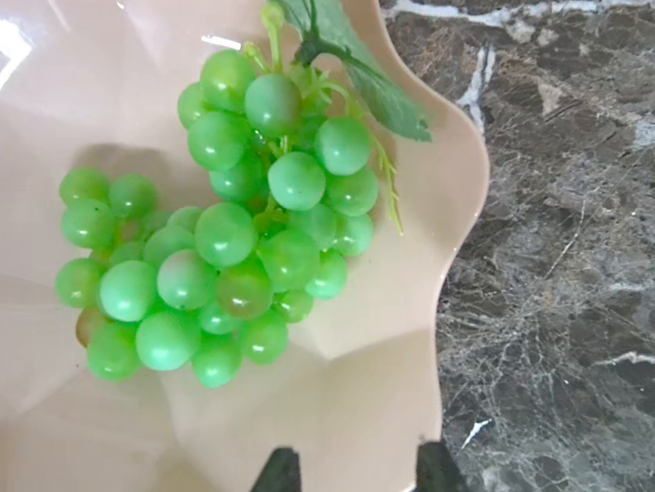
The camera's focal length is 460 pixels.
<question>The spot at pixel (577, 320) further away than the spot at pixel (355, 469)?</question>
<answer>Yes</answer>
<question>Quick one: depth of the spot at pixel (460, 339)? Roughly is fine. Say it as you would aloud.</question>
<answer>Two hundred nineteen millimetres</answer>
<question>Is the spot at pixel (246, 117) out past 100 millimetres from the camera?</question>
<answer>Yes</answer>
<question>The spot at pixel (509, 483) is how far from the camera? Roughly is fine. Say it as you would aloud.</question>
<answer>Two hundred twenty millimetres</answer>
<question>Quick sanity check: the spot at pixel (543, 130) more than 90 millimetres out from the camera?</question>
<answer>Yes</answer>
